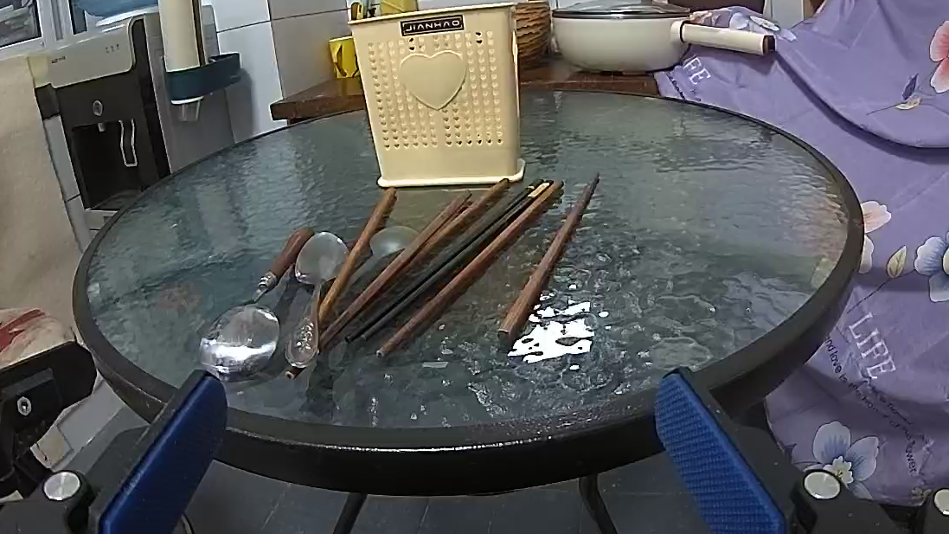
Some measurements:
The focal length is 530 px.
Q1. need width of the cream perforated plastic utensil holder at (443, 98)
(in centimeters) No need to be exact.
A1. 13

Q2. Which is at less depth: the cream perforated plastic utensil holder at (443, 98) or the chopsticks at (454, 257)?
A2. chopsticks

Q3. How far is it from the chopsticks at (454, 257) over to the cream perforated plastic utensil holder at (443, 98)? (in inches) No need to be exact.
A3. 6

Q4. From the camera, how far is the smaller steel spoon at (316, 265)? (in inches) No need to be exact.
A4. 14

